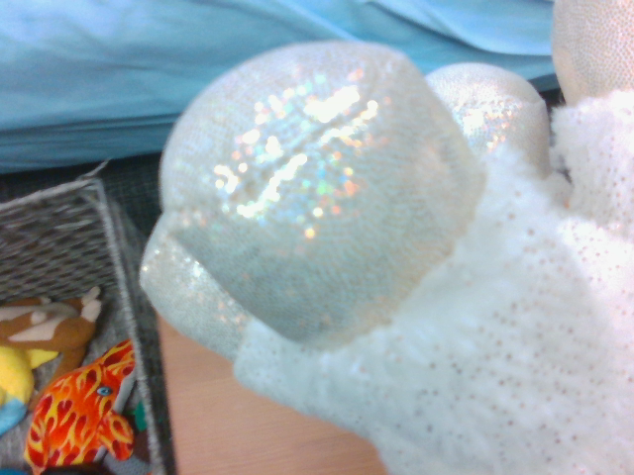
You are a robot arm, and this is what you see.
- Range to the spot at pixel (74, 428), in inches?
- 31.0 in
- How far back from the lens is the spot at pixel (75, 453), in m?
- 0.781 m
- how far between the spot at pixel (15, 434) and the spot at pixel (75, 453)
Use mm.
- 118 mm
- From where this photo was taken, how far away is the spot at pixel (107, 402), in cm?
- 79.9 cm
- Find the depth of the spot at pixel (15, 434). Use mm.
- 834 mm
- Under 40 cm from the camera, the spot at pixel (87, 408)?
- no
